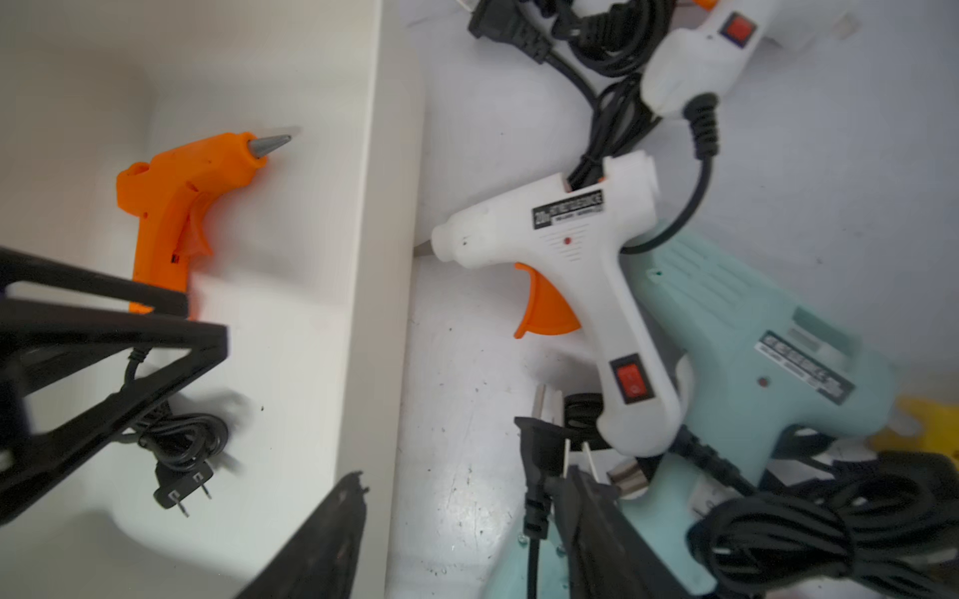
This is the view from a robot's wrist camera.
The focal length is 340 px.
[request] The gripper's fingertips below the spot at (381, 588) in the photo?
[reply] No.
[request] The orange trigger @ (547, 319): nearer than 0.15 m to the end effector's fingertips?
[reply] Yes
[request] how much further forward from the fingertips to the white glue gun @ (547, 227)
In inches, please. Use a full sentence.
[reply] Moving straight along its axis, the tool tip reaches the level of the white glue gun @ (547, 227) after 3.1 in.
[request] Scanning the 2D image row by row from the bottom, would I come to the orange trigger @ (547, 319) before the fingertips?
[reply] No.
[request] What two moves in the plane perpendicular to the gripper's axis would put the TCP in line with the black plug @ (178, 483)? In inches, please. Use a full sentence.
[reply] Aligning the claw with the black plug @ (178, 483) in the gripper's frame takes 6.9 in left and 3.8 in down.
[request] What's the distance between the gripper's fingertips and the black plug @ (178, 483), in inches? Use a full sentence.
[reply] The gap from the gripper tips to the black plug @ (178, 483) is around 8.4 in.
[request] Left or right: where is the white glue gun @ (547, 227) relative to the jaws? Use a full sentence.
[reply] Compared with the jaws, the white glue gun @ (547, 227) is off to the right.
